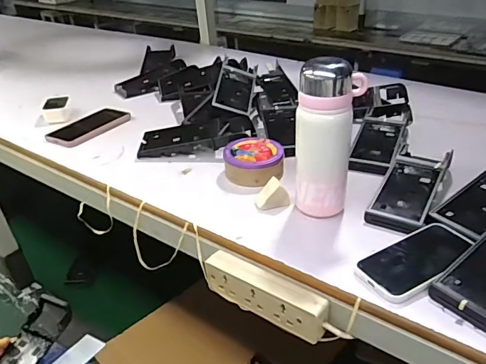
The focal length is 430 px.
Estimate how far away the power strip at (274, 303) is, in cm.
53.4
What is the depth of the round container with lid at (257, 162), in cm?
69.6
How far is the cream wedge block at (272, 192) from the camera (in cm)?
62.7
